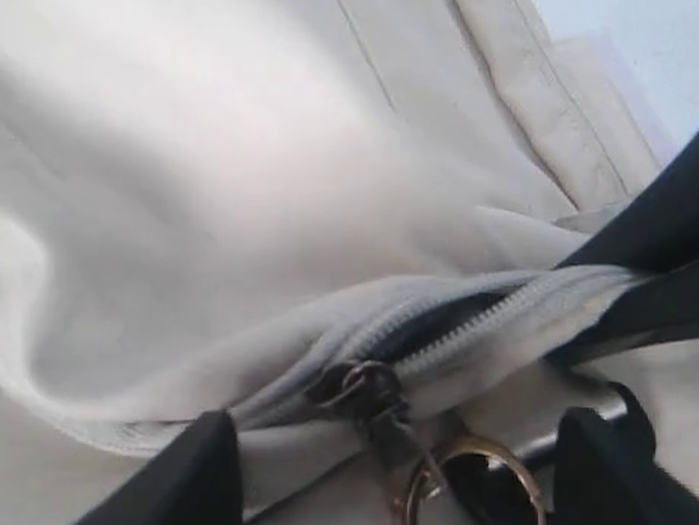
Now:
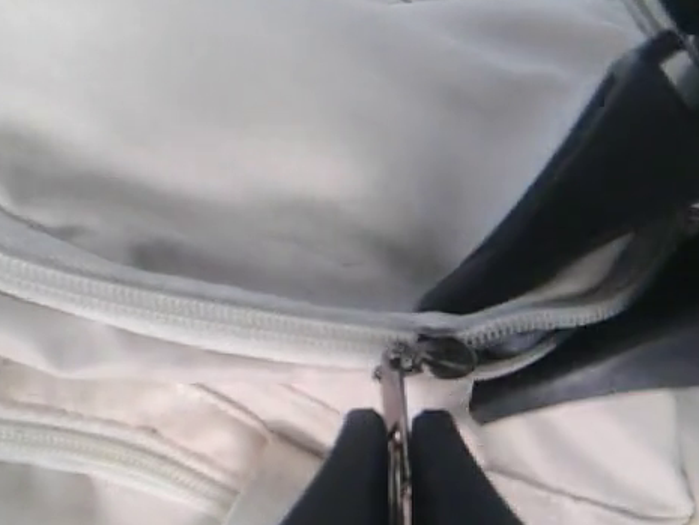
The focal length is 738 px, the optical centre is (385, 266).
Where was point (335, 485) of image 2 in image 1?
on the gripper
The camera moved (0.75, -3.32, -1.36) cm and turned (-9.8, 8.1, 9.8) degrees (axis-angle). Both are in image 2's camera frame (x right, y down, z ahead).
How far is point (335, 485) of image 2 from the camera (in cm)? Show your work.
In image 1: it moves with the camera, so can't triangulate
Depth ≈ 9.1 cm
